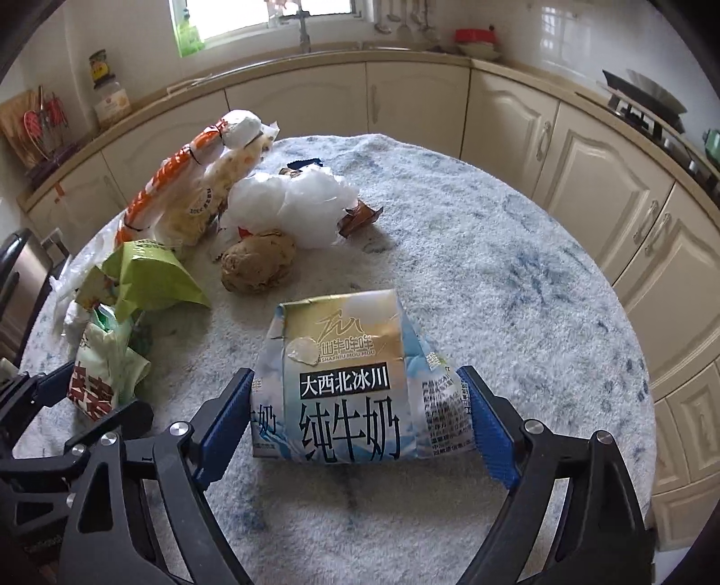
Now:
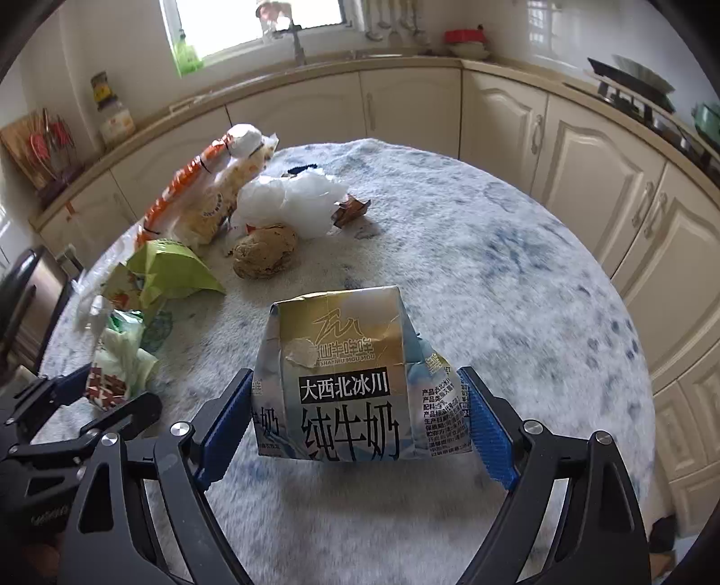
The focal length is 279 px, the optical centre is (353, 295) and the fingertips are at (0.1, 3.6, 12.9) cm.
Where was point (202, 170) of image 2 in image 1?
[190, 161]
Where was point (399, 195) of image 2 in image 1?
[412, 202]
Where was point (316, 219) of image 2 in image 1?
[319, 227]
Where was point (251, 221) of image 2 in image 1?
[244, 224]
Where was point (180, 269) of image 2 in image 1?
[160, 277]
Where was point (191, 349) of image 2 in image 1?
[172, 374]
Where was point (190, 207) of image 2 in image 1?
[175, 202]
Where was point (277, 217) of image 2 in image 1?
[274, 223]
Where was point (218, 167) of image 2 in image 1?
[209, 158]
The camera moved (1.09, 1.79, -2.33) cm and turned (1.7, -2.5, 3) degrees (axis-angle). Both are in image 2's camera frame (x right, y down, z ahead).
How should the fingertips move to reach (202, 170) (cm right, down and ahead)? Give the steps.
Same point in image 1: (190, 161)
Lens distortion: noticeable, but triangulation still works here
With the camera's turn undone = (190, 161) rotated by (-1.7, 2.5, -3) degrees = (202, 182)
Shift in y = 182 − 170 = 12 px
Pixels from centre = 182 − 295 = -113 px
Depth = (focal length × move down − pixels from centre × move ahead) / shift = (279 × 1.79 − (-113) × (-2.33)) / 12 = (499.41 − 263.29) / 12 = 236.12 / 12 = 19.7 cm
Right of the camera ≈ -13.1 cm
Down from the camera ≈ -10.8 cm
Offset = (right, down, depth) − fingertips = (-13.1, -10.8, 19.7) − (0.1, 3.6, 12.9) = (-13.2, -14.4, 6.8) cm
Would the fingertips close on that exact spot? no
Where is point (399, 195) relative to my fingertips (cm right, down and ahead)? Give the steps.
Same point in image 1: (412, 202)
Lens distortion: small
With the camera's turn undone = (412, 202) rotated by (-1.7, 2.5, -3) degrees = (419, 207)
Shift in x = 419 − 399 = 20 px
Pixels from centre = 419 − 353 = 66 px
Depth = (focal length × move right − pixels from centre × move ahead) / shift = (279 × 1.09 − 66 × (-2.33)) / 20 = (304.11 − (-153.78)) / 20 = 457.89 / 20 = 22.9 cm
Right of the camera ≈ 4.0 cm
Down from the camera ≈ -8.7 cm
Offset = (right, down, depth) − fingertips = (4.0, -8.7, 22.9) − (0.1, 3.6, 12.9) = (3.9, -12.3, 10.0) cm
Would the fingertips close on that exact spot? no
